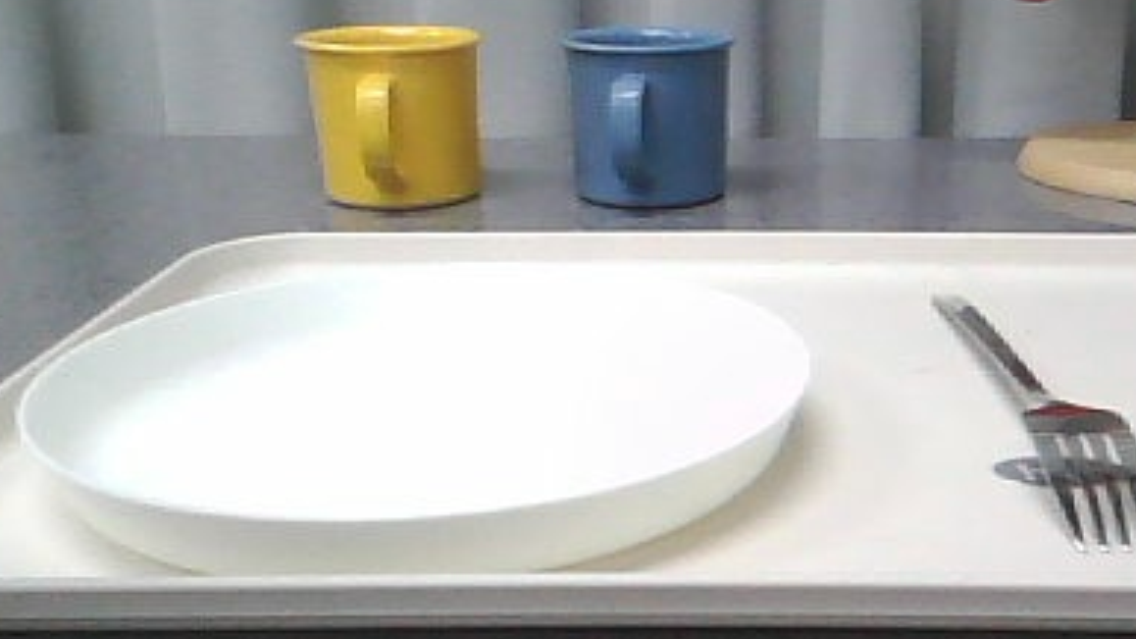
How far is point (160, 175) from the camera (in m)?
0.85
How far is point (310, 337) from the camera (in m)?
0.42
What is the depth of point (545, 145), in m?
0.78
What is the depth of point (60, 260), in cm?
81.3
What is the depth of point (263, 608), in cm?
26.7
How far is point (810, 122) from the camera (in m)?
0.82
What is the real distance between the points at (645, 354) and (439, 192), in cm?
23.4
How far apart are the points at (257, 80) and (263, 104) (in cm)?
1.2
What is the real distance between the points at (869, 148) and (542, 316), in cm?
38.6
